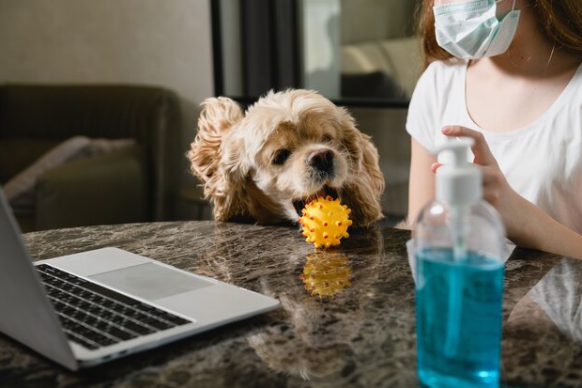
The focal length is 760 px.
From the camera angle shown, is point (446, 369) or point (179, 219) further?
point (179, 219)

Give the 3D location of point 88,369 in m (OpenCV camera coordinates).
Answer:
(-0.21, 0.18, 0.77)

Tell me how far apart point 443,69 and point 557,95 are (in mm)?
294

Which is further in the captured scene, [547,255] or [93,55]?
[93,55]

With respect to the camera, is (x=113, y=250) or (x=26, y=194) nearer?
(x=113, y=250)

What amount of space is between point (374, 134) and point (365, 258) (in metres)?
2.24

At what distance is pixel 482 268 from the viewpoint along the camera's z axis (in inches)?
25.5

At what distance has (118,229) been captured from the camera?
140 cm

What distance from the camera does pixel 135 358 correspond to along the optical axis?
2.61 ft

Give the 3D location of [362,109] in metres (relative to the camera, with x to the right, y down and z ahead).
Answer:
(0.31, -0.37, 3.33)

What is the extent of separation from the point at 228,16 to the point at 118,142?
0.81 meters

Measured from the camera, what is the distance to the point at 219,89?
11.8ft

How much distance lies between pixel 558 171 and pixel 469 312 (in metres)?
0.88

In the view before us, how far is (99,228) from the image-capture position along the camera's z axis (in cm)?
142

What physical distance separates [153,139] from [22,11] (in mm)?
1354

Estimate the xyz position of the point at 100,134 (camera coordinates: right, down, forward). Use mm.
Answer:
(-990, -308, 3962)

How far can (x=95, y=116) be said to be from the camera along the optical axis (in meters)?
3.97

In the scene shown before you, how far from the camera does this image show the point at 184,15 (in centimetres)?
382

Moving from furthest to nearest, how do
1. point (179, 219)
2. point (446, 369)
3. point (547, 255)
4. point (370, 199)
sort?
1. point (179, 219)
2. point (370, 199)
3. point (547, 255)
4. point (446, 369)

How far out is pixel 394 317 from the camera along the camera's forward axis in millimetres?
894

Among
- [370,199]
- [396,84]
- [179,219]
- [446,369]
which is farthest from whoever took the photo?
[179,219]

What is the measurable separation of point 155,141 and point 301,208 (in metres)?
2.47

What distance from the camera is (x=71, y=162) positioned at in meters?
3.53
